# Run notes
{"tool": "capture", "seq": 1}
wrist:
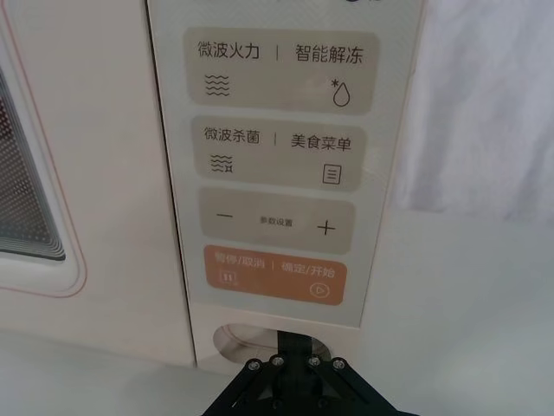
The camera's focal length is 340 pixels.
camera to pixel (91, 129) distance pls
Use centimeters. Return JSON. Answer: {"answer_cm": 12.5}
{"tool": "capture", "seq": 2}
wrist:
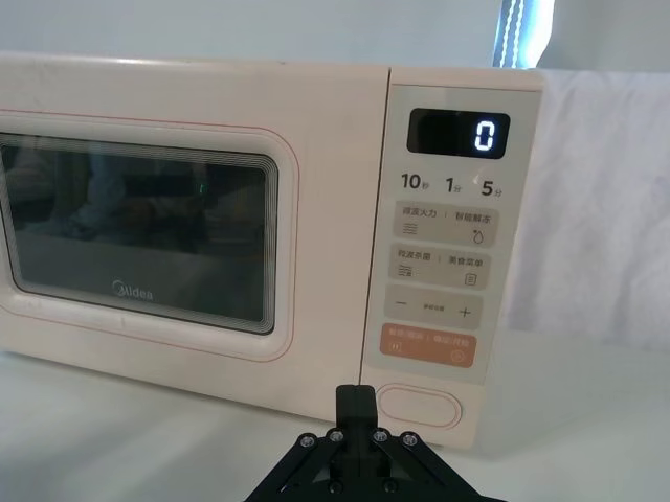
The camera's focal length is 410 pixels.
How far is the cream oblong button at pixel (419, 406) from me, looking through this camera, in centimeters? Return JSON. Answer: {"answer_cm": 27.7}
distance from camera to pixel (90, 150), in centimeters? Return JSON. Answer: {"answer_cm": 28.1}
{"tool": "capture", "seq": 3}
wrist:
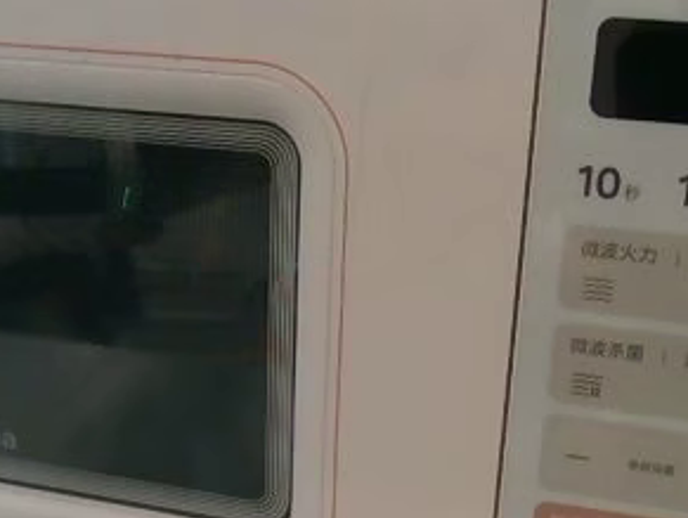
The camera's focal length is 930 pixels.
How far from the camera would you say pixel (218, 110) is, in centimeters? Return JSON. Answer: {"answer_cm": 26.6}
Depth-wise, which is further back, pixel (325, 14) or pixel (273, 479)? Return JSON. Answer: {"answer": "pixel (273, 479)"}
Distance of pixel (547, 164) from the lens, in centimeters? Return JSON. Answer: {"answer_cm": 24.0}
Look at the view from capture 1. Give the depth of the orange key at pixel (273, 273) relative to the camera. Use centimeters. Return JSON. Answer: {"answer_cm": 14.1}
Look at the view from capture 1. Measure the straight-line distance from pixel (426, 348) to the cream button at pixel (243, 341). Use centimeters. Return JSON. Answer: {"answer_cm": 12.6}
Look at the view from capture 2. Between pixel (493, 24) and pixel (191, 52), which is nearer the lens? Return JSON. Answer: {"answer": "pixel (493, 24)"}
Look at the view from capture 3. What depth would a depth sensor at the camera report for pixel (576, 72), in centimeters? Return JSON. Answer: {"answer_cm": 23.3}
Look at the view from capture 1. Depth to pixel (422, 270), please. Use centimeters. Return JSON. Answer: {"answer_cm": 28.4}
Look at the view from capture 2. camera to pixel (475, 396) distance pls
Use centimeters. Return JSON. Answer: {"answer_cm": 26.6}
